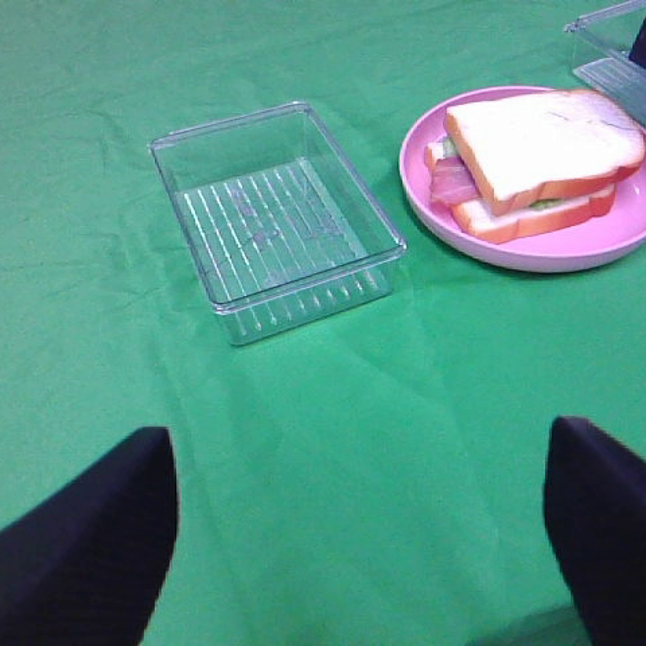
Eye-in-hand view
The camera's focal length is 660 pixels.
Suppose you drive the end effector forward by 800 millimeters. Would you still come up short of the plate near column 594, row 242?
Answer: No.
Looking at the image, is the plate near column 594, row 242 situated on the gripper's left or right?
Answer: Right.
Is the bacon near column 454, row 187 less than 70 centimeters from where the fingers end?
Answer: Yes.
